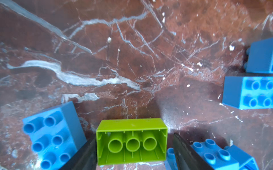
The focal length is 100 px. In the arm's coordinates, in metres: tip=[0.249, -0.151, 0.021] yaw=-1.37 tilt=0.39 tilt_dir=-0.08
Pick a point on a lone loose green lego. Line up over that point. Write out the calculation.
Lone loose green lego: pixel (131, 125)
Going straight down, the gripper lands at: (135, 139)
Error right in the picture ≈ -0.004 m
Error up in the picture ≈ 0.016 m
Picture right, in the arm's axes = (cos(yaw), sin(yaw)) = (cos(-1.37), sin(-1.37)) = (0.199, -0.980)
Picture up, in the arm's axes = (-sin(yaw), cos(yaw)) = (0.980, 0.199)
Move = error right · picture right + error up · picture up = -0.004 · (0.199, -0.980) + 0.016 · (0.980, 0.199) = (0.015, 0.007) m
Goal = tip + move = (0.249, -0.151) + (0.015, 0.007) = (0.264, -0.144) m
Length of the move = √(0.015² + 0.007²) = 0.017 m
Lined up before moving (within 0.02 m)? 0.017 < 0.02, so yes
